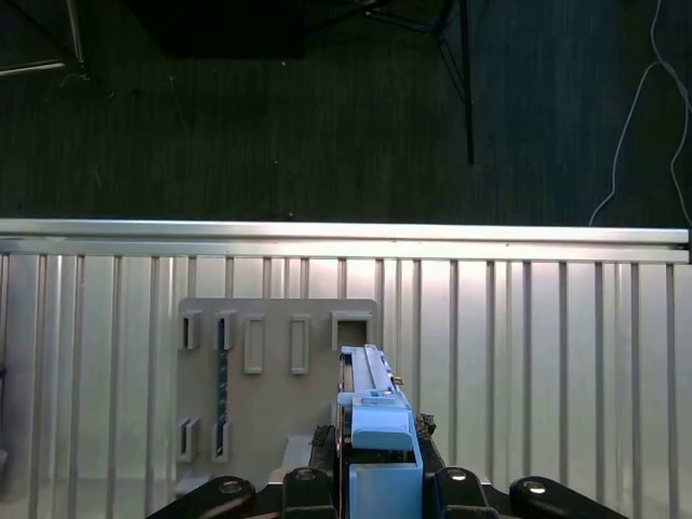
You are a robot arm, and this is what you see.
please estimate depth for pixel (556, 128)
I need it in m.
1.313 meters
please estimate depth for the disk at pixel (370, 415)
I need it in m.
0.132 meters
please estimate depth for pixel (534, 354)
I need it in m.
0.456 meters
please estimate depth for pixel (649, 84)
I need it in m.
1.332 meters
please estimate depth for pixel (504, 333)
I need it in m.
0.456 meters
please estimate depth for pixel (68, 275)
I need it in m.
0.447 meters
